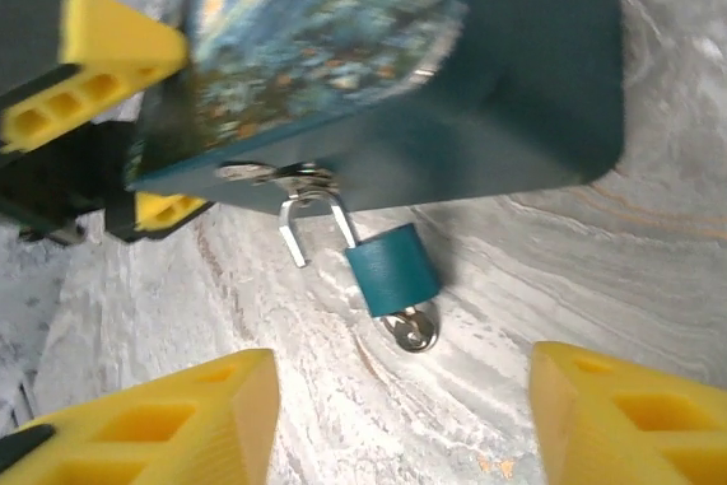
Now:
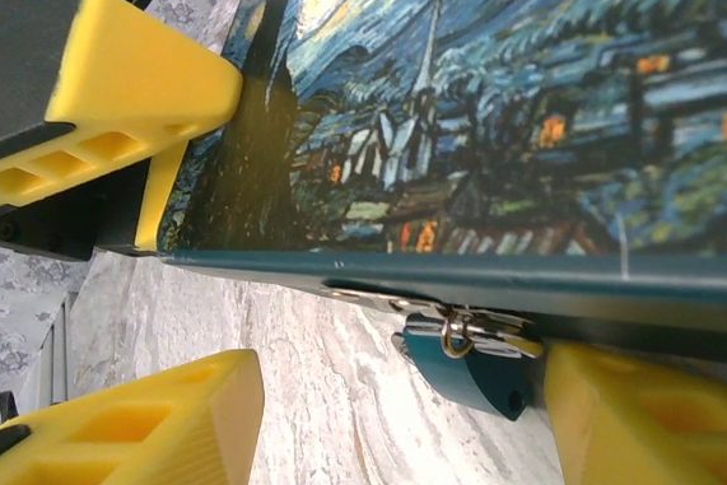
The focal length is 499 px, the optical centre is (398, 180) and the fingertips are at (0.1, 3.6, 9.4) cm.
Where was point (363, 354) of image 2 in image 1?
[351, 287]
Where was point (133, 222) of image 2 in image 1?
[128, 198]
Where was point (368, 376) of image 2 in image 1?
[359, 301]
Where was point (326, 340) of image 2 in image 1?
[316, 291]
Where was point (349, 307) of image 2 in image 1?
[329, 256]
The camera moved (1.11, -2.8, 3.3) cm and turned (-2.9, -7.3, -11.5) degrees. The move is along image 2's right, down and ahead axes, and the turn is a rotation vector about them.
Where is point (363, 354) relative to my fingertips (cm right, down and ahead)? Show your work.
Same point in image 1: (351, 287)
Lens distortion: small
With the camera's turn undone = (351, 287) rotated by (2.9, 7.3, 11.5) degrees = (397, 255)
Disparity in y = 255 − 354 = -99 px
Pixels from centre = 255 − 180 = 75 px
Depth = (focal length × move down − pixels from centre × move ahead) / disparity = (499 × (-2.8) − 75 × 3.3) / (-99) = (-1397.2 − 247.5) / (-99) = -1644.7 / (-99) = 16.6 cm
Right of the camera = (x − centre x) × depth / focal length = (363 − 398) × 16.6 / 499 = -1.2 cm
Down from the camera = (y − centre y) × depth / focal length = (354 − 180) × 16.6 / 499 = 5.8 cm
Offset = (right, down, depth) − fingertips = (-1.2, 5.8, 16.6) − (0.1, 3.6, 9.4) = (-1.3, 2.2, 7.2) cm
Between the fingers? no
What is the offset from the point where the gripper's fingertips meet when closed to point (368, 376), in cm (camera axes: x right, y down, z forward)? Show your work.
Same point in image 1: (359, 301)
Lens distortion: small
With the camera's turn undone = (359, 301) rotated by (2.9, 7.3, 11.5) degrees = (402, 270)
Disparity in y = 270 − 376 = -106 px
Pixels from centre = 270 − 180 = 90 px
Depth = (focal length × move down − pixels from centre × move ahead) / disparity = (499 × (-2.8) − 90 × 3.3) / (-106) = (-1397.2 − 297) / (-106) = -1694.2 / (-106) = 16.0 cm
Right of the camera = (x − centre x) × depth / focal length = (368 − 398) × 16.0 / 499 = -1.0 cm
Down from the camera = (y − centre y) × depth / focal length = (376 − 180) × 16.0 / 499 = 6.3 cm
Offset = (right, down, depth) − fingertips = (-1.0, 6.3, 16.0) − (0.1, 3.6, 9.4) = (-1.1, 2.7, 6.6) cm
Between the fingers? no
